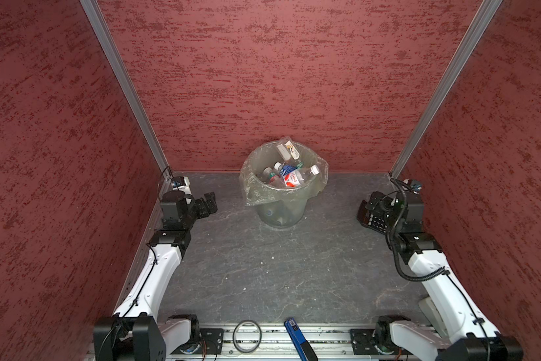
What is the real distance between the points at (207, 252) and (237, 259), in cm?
12.4
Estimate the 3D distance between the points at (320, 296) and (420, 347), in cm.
35.3
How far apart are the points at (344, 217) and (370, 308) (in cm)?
37.9
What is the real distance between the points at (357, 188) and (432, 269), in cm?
70.7
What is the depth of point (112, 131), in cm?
84.9
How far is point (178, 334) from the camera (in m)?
0.589
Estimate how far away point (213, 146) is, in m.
1.142
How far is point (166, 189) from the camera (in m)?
1.210
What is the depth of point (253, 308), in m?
0.827
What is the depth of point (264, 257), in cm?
94.9
